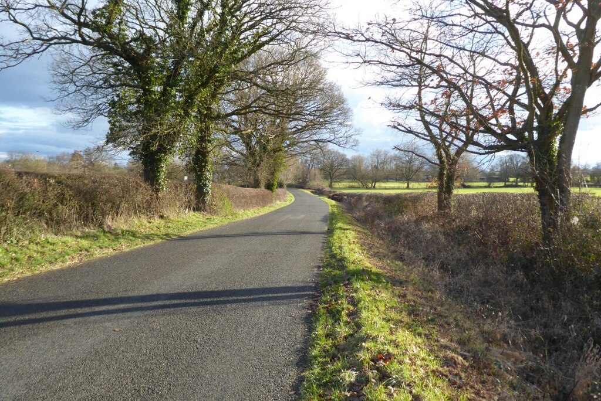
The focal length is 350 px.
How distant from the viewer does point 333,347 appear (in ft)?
13.5

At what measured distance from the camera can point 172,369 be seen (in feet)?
11.5

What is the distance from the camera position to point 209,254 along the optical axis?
8961 mm

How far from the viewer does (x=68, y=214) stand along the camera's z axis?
9.15 metres

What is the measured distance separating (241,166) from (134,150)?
16.8m

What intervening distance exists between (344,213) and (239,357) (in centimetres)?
2088

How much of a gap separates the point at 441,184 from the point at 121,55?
14376 mm

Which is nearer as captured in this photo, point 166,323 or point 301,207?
point 166,323

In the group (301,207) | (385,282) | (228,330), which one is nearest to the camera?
(228,330)

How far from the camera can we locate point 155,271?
23.4 ft

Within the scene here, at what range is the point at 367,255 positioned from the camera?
985 cm

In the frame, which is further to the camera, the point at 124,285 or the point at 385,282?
the point at 385,282

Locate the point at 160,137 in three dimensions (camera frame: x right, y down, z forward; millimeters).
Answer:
(-5368, -2419, 13469)

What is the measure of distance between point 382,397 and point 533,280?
6611 mm

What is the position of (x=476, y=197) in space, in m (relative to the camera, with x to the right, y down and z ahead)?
(6.65, -0.12, 13.25)

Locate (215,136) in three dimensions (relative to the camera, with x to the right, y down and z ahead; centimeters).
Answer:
(-424, -318, 1756)

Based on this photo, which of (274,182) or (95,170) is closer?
(95,170)

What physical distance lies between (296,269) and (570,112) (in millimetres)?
7263

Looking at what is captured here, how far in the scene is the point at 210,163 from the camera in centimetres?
1802

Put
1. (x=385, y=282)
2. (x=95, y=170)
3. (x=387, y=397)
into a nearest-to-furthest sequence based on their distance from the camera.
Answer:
(x=387, y=397) < (x=385, y=282) < (x=95, y=170)

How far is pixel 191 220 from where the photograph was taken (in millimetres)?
15242

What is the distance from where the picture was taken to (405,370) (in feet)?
11.6

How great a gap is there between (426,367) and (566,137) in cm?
718
